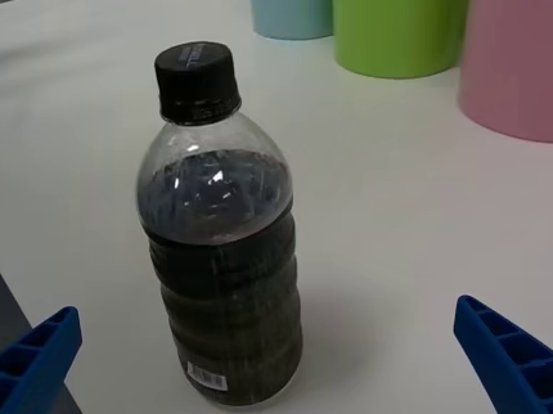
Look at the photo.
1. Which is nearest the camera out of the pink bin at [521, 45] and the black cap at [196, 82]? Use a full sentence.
Between the pink bin at [521, 45] and the black cap at [196, 82], the one that comes first in depth is the black cap.
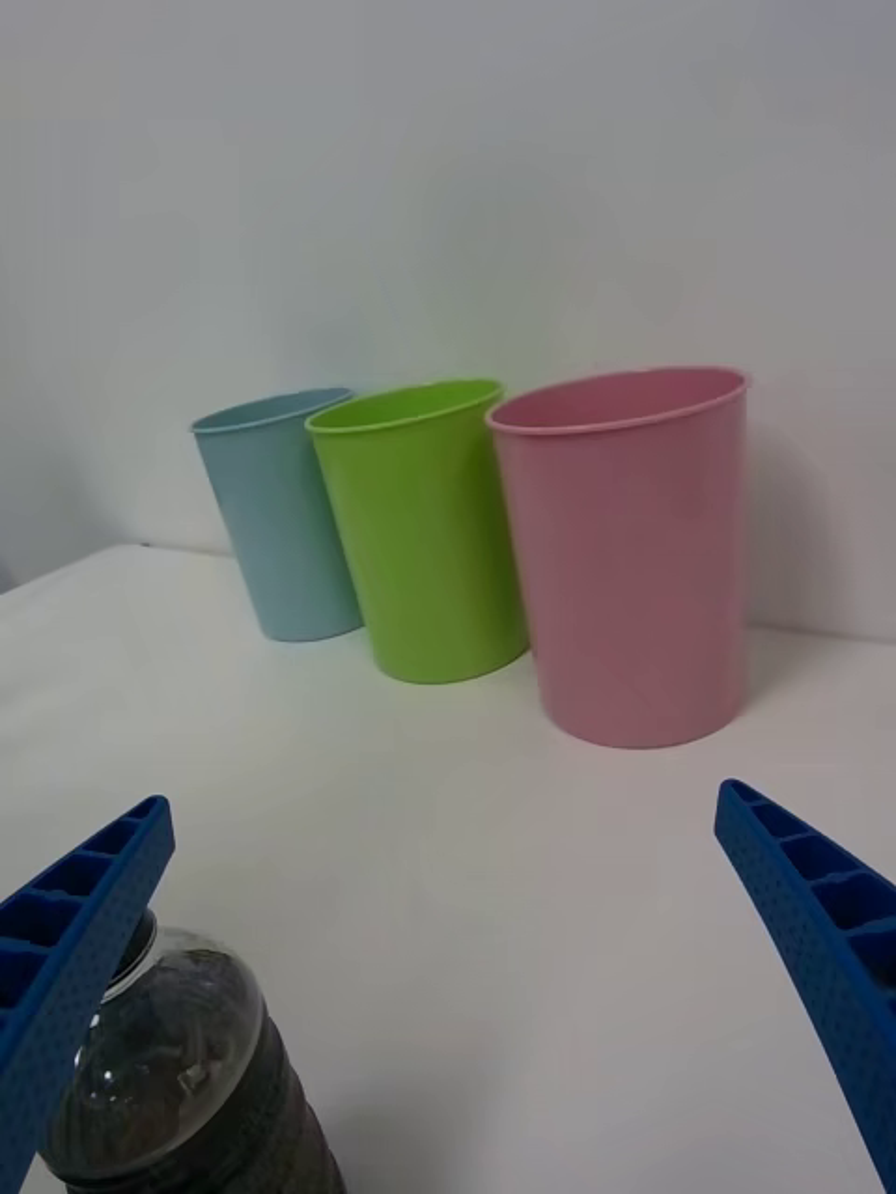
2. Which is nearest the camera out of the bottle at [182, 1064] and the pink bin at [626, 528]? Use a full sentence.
Between the bottle at [182, 1064] and the pink bin at [626, 528], the one that comes first in depth is the bottle.
